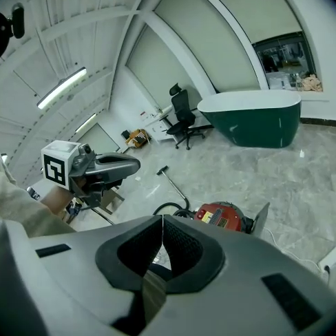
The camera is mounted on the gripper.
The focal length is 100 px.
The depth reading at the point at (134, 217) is 1.51 m.
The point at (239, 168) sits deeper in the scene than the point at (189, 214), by 0.30 m.
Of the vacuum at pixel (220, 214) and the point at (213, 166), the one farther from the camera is the point at (213, 166).
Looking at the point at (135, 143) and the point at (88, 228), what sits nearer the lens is the point at (88, 228).
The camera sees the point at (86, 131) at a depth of 4.20 m.
